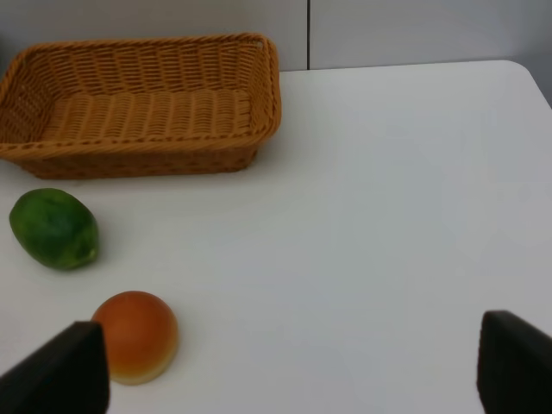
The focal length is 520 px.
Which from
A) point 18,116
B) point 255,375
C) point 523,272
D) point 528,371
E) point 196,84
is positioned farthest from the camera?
point 196,84

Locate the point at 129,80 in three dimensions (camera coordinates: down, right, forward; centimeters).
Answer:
(-15.7, -18.2, 64.8)

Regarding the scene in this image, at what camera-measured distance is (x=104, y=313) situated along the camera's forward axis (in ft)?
1.268

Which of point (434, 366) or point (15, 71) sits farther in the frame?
point (15, 71)

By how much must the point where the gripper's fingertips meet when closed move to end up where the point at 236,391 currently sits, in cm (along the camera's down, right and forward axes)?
(10.7, -3.3, 27.5)

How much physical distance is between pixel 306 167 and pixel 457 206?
0.156m

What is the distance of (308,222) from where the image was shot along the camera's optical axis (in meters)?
0.506

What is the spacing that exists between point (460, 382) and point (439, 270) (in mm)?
102

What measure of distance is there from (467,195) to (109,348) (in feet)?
1.186

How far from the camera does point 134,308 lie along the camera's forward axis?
0.388 m

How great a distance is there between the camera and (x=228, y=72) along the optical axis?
2.127ft

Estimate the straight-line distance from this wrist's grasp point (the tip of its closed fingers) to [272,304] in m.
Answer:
0.329

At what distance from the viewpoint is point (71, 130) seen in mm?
612

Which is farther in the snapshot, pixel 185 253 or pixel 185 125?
pixel 185 125

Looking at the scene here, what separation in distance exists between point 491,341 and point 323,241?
378mm

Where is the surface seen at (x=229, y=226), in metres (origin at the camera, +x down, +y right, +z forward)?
(0.017, -0.047, 0.505)

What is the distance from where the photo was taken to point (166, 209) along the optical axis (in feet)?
1.713

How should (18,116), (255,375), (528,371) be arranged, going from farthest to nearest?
(18,116), (255,375), (528,371)

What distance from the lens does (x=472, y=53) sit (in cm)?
67.4

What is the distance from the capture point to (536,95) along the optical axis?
637 mm

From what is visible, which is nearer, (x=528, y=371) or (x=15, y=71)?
(x=528, y=371)

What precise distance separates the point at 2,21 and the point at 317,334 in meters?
0.518

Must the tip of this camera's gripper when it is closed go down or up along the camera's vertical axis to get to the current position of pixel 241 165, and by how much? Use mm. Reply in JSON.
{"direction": "up", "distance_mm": 75}

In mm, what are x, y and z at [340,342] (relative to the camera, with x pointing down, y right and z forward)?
(107, 49, 420)

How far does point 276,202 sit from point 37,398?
17.29 inches

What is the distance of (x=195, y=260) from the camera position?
0.479 m

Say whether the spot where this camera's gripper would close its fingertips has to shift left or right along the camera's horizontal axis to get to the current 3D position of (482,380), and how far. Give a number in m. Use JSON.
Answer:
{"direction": "right", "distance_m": 0.043}
